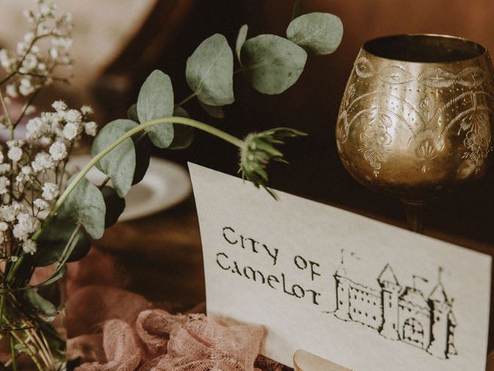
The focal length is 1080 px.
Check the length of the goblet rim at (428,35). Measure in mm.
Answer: 79 mm
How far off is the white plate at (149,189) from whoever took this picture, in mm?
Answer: 1051 mm
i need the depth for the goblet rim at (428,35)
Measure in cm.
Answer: 71.5 cm
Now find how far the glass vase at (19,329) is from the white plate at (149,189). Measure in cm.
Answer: 36.2 cm
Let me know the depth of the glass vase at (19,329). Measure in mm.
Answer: 715 mm
